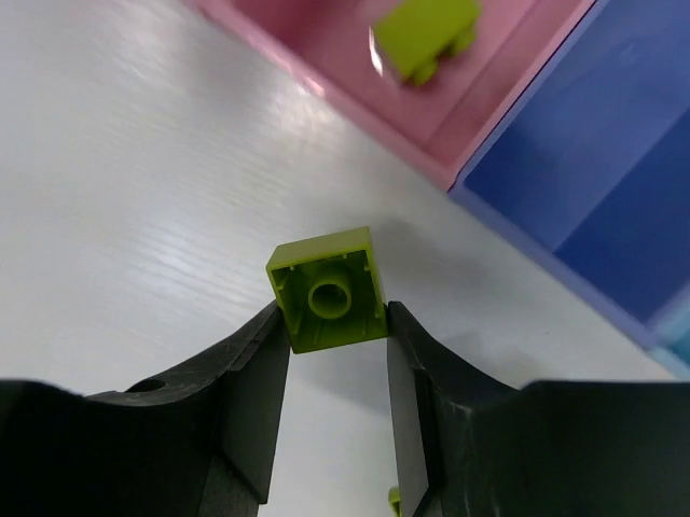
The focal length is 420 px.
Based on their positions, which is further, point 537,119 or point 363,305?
point 537,119

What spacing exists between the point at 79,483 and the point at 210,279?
167 millimetres

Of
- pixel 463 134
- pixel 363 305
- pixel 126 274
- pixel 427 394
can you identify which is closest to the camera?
pixel 427 394

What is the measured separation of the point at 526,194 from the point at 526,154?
1.7cm

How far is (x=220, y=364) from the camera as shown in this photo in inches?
3.47

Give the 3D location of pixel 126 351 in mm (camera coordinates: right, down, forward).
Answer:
(-116, 49, 215)

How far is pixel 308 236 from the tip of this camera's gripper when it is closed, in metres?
0.056

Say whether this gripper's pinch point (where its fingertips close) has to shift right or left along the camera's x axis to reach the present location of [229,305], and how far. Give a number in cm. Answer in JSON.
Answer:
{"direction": "left", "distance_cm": 5.5}

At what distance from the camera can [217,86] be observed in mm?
179

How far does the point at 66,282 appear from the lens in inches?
8.09

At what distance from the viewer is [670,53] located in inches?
6.56

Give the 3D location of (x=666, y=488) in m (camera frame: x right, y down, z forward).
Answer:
(0.022, 0.016, 0.029)

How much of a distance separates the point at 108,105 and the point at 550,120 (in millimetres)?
189

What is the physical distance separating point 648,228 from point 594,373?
0.305 ft

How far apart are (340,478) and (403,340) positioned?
16.3 centimetres

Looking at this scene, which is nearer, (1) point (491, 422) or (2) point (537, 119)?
(1) point (491, 422)

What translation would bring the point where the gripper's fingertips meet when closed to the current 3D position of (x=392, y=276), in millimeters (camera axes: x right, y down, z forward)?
(24, -9, 50)

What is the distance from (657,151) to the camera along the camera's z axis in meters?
0.171

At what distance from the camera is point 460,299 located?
20.1 centimetres

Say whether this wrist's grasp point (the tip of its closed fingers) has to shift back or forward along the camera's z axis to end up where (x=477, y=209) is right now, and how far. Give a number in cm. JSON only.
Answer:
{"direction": "back", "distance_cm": 3.4}

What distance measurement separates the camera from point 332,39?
0.169m

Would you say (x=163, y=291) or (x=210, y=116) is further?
(x=163, y=291)

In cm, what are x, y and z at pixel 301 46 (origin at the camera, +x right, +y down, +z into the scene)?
(-2.2, -8.4, 17.0)

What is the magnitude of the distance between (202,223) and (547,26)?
166 mm

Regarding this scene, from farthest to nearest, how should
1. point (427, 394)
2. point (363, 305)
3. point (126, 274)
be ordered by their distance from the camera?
1. point (126, 274)
2. point (363, 305)
3. point (427, 394)

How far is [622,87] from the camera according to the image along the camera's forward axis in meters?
0.171

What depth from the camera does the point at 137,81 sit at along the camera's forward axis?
18.0 cm
